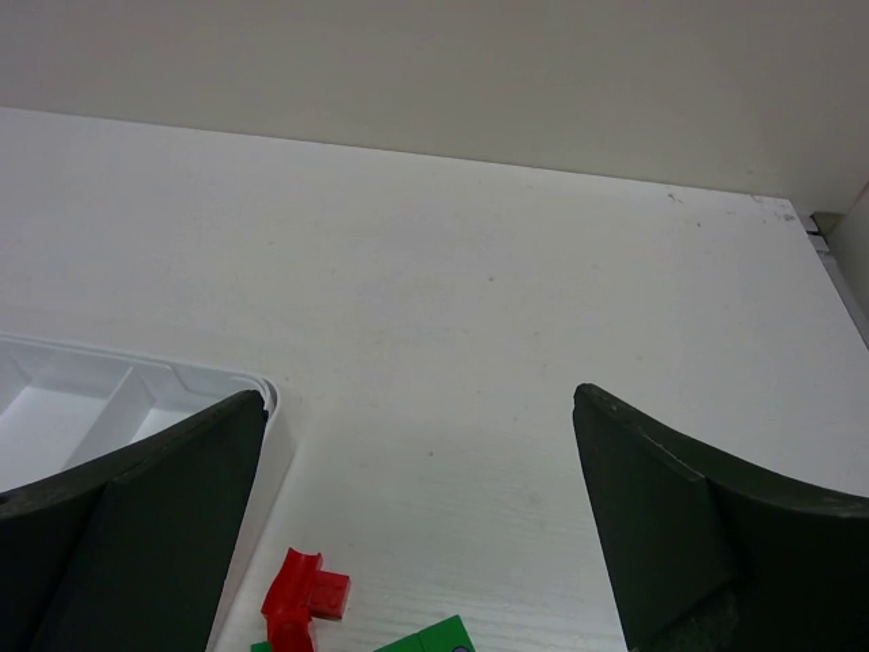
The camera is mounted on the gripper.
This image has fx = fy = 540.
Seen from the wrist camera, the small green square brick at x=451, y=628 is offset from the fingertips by 1.1 cm to the right.
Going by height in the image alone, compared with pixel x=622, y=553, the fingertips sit higher.
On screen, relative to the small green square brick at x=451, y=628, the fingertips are higher.
